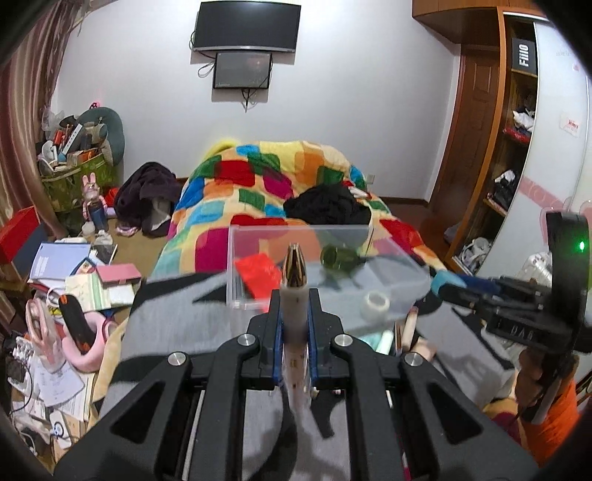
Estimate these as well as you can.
Along the camera's viewing axis, the spot at [444, 344] is 0.25 m out.
Between the spot at [330, 100] and the spot at [108, 178], the object deeper in the scene is the spot at [330, 100].
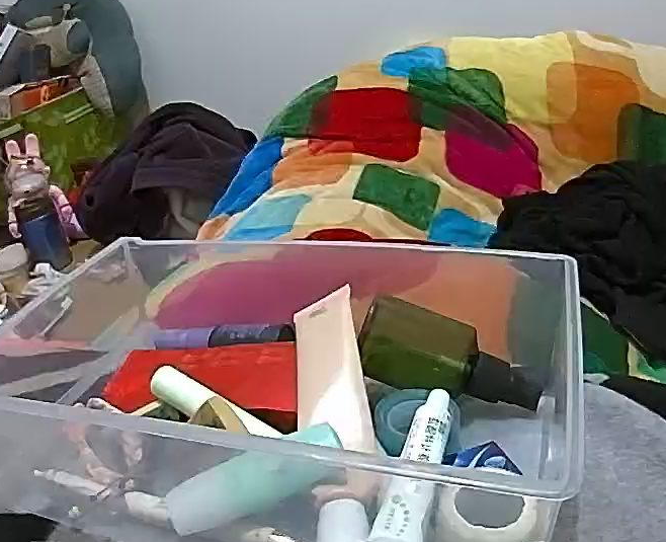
Along the camera's viewing axis, the spot at [236, 78] is 1.86 m out.
Between the spot at [66, 33] and the spot at [210, 117], the object deeper in the scene is the spot at [66, 33].
